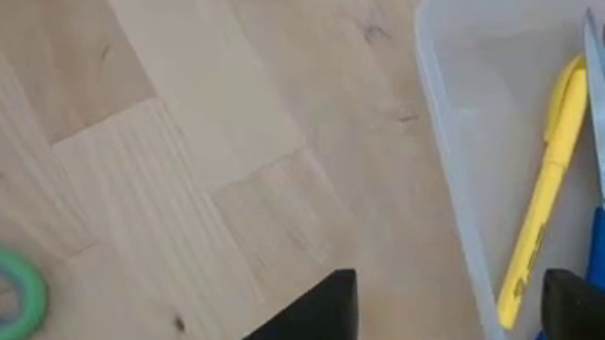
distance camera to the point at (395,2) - 27 cm.
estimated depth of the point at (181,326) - 23 cm.
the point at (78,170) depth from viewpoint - 25 cm.
